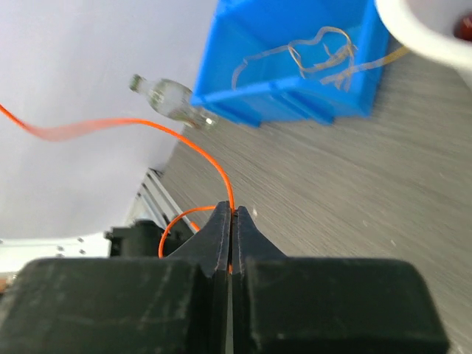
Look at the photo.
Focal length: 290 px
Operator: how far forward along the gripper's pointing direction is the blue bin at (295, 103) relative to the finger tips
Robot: 18.3 cm
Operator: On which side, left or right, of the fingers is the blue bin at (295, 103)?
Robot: right
